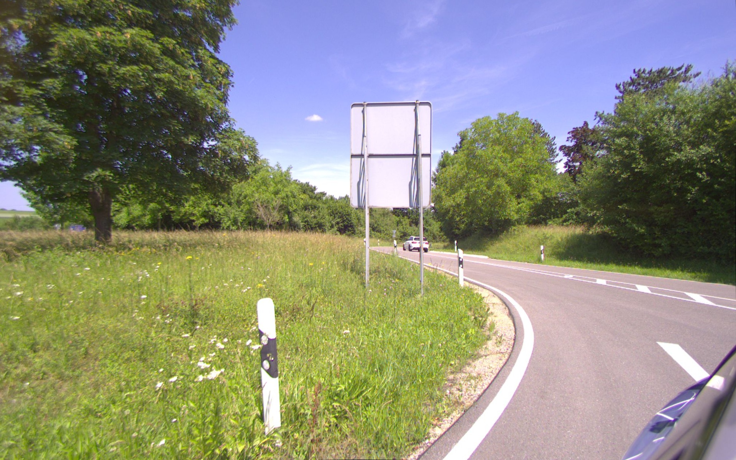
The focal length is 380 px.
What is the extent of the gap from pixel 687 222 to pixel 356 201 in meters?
17.3

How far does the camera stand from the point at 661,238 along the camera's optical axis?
1846 centimetres

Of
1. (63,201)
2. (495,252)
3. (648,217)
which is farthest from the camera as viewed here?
(495,252)

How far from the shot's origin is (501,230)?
35.7 metres

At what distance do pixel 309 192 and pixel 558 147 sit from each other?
39.6 metres

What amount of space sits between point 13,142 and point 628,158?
2400 cm

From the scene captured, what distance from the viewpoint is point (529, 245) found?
1123 inches

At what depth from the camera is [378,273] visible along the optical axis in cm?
1022

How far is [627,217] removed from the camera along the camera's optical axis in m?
21.0

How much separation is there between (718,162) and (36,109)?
956 inches

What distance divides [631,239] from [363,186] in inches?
678

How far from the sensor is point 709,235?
17002mm

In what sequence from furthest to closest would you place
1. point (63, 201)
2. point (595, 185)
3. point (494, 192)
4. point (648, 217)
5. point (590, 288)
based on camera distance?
point (494, 192) > point (595, 185) > point (648, 217) > point (63, 201) > point (590, 288)

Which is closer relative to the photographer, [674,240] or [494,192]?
[674,240]

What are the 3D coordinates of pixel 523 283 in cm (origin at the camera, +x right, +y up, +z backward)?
(462, -160, -1096)

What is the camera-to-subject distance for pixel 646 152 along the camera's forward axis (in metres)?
19.1

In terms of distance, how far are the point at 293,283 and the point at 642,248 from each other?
20203mm

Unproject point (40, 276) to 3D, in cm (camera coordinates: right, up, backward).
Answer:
(-568, -86, -671)

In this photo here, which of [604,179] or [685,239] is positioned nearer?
[685,239]

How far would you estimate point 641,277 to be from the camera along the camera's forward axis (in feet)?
45.6

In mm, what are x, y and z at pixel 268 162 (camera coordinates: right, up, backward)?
(-11933, 7669, -47977)

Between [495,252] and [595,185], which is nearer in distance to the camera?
[595,185]

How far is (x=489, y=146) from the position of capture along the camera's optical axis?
3391 centimetres
